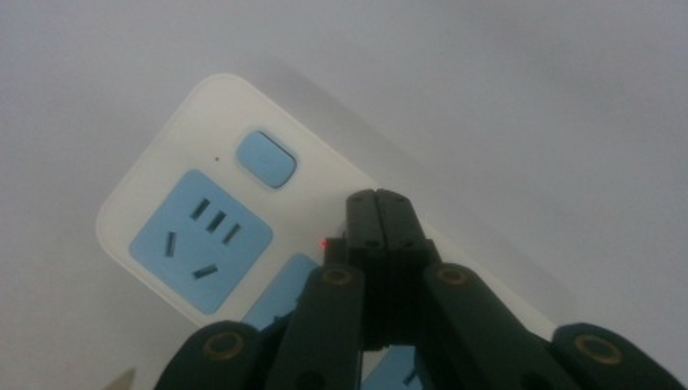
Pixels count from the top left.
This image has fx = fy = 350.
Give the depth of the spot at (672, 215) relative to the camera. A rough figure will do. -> 14 centimeters
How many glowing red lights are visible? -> One red light
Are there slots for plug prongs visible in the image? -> Yes, slots for plug prongs are visible.
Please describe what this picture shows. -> A dark robotic gripper is positioned over a white power strip with blue socket panels, which rests on a pale surface.
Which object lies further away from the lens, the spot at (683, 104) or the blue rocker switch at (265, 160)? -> The spot at (683, 104)
